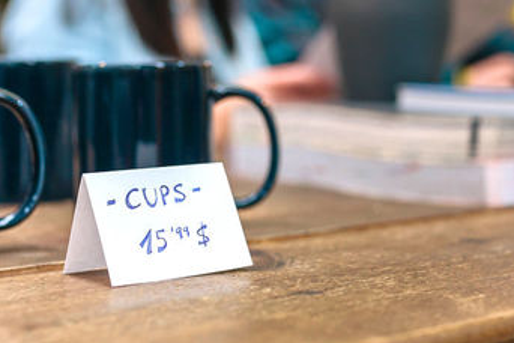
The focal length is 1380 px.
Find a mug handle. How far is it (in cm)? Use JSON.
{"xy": [35, 154], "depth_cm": 72.5}
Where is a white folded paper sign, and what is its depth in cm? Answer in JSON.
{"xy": [157, 224], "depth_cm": 68.4}
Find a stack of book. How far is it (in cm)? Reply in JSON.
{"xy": [453, 152], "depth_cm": 97.6}
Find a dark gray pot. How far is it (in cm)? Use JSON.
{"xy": [388, 36], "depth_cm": 117.9}
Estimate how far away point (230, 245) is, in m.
0.706
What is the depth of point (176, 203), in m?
0.697
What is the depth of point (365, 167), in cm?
104.0
